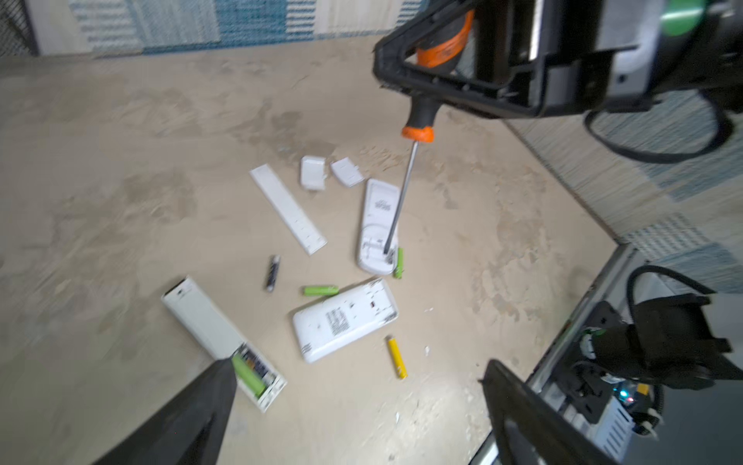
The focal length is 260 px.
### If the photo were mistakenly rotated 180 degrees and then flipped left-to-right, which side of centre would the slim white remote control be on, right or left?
left

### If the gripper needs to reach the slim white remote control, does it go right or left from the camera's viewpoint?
left

